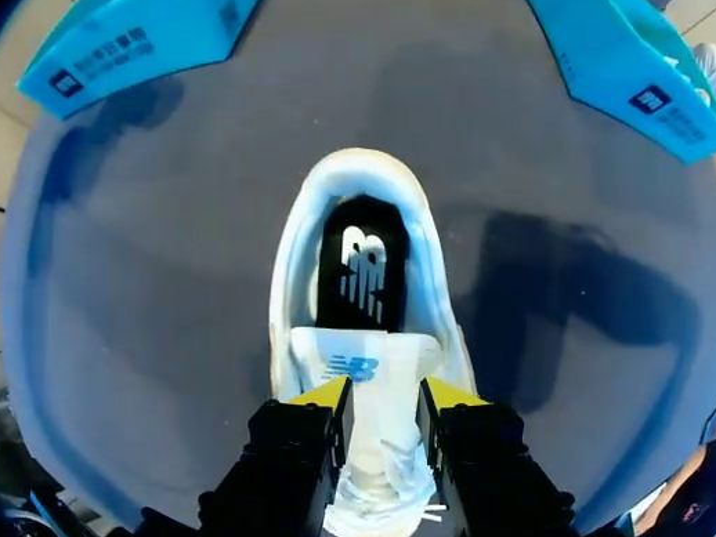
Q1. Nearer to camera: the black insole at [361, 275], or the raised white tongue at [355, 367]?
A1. the raised white tongue

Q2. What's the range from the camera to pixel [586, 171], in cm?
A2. ~23.5cm

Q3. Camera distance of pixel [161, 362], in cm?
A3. ~21.6cm

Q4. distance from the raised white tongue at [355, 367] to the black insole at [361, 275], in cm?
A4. ~6.7cm

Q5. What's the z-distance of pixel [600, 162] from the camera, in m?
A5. ~0.237m

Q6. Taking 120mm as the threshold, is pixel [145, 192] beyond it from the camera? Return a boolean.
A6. true

